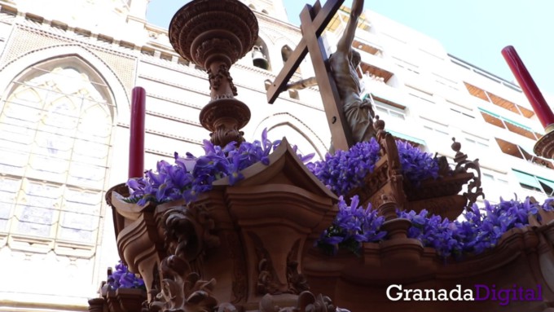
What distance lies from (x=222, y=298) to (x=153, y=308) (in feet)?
0.49

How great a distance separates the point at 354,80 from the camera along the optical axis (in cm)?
268

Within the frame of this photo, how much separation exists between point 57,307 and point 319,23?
5322 millimetres

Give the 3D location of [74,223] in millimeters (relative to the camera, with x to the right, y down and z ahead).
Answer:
(-3215, 1074, 6871)

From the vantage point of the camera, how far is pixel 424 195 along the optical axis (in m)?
2.03

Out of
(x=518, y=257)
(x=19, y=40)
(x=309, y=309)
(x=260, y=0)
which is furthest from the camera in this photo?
(x=260, y=0)

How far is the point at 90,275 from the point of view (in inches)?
256

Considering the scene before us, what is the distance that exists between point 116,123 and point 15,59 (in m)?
2.25

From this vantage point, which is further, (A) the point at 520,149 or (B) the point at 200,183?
(A) the point at 520,149

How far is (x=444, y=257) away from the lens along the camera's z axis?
139cm

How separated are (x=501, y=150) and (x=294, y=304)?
66.3 feet

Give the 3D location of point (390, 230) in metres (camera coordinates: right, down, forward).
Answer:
(0.34, 0.23, 1.31)

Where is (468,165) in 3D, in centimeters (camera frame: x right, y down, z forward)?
(92, 5, 208)

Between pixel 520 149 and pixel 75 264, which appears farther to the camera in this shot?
pixel 520 149

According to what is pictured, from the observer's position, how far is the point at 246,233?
41.9 inches

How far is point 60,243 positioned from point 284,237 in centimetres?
648

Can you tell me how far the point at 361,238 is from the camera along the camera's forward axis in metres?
1.25

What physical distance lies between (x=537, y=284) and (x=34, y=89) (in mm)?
8881

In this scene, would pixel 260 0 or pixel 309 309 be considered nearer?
pixel 309 309

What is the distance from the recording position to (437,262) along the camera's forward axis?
1385mm

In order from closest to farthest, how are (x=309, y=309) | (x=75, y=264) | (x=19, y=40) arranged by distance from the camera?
(x=309, y=309)
(x=75, y=264)
(x=19, y=40)

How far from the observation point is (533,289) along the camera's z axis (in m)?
1.36

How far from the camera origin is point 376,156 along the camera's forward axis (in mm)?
1943
